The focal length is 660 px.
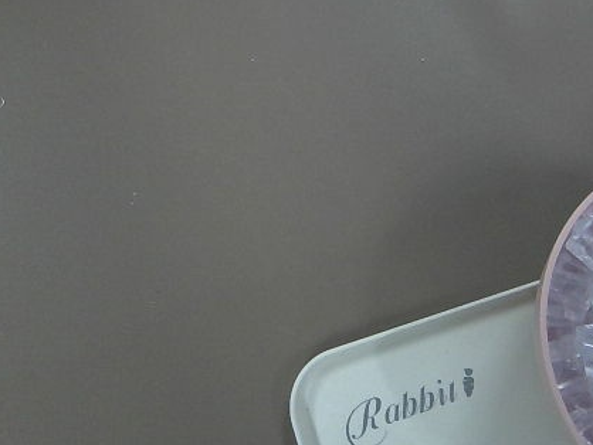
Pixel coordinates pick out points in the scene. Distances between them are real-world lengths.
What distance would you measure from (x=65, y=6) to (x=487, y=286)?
0.367 metres

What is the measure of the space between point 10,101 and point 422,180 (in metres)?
0.298

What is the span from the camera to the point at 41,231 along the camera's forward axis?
454 millimetres

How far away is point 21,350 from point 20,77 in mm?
194

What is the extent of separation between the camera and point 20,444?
16.64 inches

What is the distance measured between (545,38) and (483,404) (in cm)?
26.4

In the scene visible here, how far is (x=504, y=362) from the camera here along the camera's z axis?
0.419 metres

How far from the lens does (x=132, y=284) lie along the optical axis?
443 millimetres

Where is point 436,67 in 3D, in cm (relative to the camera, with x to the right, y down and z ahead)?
(10.2, -11.3, 47.0)

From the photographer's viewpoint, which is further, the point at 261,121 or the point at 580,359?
the point at 261,121

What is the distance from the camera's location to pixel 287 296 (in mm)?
436

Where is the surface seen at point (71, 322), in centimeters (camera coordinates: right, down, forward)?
(-14.5, 6.4, 43.9)

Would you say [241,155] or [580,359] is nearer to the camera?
[580,359]

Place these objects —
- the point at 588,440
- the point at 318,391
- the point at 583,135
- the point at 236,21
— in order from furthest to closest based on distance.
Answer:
the point at 236,21
the point at 583,135
the point at 318,391
the point at 588,440

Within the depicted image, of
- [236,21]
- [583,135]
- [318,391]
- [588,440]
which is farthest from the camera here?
[236,21]

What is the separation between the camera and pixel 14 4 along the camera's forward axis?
19.53 inches

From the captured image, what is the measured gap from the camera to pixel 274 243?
444 millimetres

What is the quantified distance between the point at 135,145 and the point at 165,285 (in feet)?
0.335

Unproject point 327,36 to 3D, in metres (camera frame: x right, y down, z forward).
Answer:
(0.022, -0.138, 0.479)

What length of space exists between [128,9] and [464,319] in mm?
329

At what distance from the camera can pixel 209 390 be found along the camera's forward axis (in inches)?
16.72

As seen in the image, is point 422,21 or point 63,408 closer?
point 63,408

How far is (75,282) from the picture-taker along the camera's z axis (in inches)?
17.51
